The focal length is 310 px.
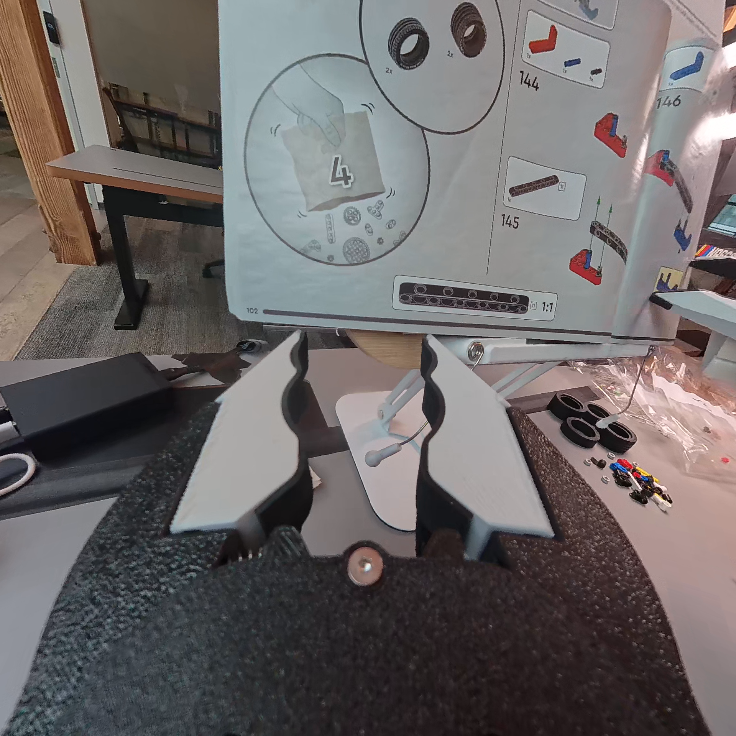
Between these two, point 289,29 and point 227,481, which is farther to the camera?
point 289,29

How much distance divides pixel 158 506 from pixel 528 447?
3.41 inches

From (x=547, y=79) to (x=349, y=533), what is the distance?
31.0cm

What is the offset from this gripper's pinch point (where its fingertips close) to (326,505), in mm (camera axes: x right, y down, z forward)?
(-35, 128, 103)

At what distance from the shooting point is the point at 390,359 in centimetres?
17.8

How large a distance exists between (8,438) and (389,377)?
0.36 metres

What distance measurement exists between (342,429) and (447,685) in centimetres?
28.8

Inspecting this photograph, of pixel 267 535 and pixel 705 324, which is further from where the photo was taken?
pixel 705 324

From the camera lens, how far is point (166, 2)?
92.75 inches

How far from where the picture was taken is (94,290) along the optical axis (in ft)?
5.50

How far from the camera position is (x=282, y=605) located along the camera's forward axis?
0.05 metres

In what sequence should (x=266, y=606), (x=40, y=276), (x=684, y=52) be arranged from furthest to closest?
(x=40, y=276), (x=684, y=52), (x=266, y=606)

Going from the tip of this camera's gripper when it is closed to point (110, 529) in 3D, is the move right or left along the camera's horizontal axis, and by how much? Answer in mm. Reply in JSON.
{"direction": "left", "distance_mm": 50}

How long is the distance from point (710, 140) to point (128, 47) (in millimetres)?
3832

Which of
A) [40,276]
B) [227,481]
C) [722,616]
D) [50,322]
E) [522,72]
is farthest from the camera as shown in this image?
[40,276]

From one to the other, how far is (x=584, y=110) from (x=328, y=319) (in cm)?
18.4

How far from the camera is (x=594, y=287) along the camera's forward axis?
197 mm

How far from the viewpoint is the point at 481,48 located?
14.7cm

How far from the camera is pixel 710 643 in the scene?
0.23m

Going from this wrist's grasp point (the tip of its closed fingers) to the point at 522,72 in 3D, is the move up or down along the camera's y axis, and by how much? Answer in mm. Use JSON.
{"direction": "up", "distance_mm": 135}

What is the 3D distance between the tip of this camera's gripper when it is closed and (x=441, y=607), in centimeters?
11.8

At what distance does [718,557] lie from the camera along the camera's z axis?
0.30 metres

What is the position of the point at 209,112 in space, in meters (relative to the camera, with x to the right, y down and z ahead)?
(-1.468, -2.376, 2.867)

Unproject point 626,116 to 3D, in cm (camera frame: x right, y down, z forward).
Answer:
(15.2, -14.8, 18.2)

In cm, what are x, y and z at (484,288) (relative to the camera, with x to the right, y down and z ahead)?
(6.5, -4.5, 17.3)

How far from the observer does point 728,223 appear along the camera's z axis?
407.8 centimetres

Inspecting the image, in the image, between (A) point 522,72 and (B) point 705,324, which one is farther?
(B) point 705,324
